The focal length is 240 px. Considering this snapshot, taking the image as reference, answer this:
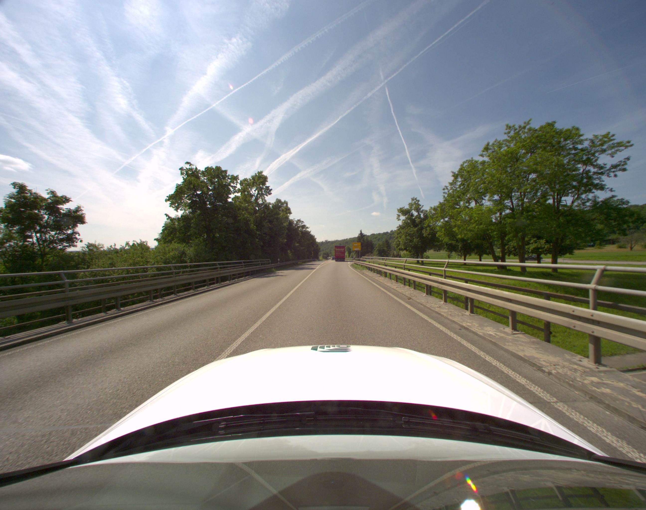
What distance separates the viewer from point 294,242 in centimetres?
5480

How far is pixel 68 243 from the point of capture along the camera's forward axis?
14966mm

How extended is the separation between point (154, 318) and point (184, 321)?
1151 millimetres

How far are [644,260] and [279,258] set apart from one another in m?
77.1

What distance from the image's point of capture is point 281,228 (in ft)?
107

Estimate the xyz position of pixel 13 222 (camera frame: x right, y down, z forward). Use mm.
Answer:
(-17866, -1768, 13744)

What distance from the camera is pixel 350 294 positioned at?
9282 millimetres

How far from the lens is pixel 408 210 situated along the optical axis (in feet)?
142

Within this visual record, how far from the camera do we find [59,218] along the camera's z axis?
586 inches

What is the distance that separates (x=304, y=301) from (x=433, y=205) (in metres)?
32.2

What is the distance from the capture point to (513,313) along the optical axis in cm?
439

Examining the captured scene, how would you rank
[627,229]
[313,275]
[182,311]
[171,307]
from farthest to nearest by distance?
[627,229]
[313,275]
[171,307]
[182,311]

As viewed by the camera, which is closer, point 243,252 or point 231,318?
point 231,318

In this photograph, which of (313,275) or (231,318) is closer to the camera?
(231,318)

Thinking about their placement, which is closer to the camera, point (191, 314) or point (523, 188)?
point (191, 314)

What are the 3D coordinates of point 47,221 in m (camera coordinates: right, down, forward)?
(-18.10, -2.08, 15.63)

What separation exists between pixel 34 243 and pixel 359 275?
20374 mm

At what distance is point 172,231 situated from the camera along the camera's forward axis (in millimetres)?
20648

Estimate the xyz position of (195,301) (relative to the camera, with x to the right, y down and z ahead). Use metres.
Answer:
(-4.77, 1.72, 8.75)

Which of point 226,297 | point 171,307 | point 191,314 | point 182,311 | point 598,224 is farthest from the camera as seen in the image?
point 598,224

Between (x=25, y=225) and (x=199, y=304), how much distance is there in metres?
14.4

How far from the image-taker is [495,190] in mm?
27424

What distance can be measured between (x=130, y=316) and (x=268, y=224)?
2379 centimetres
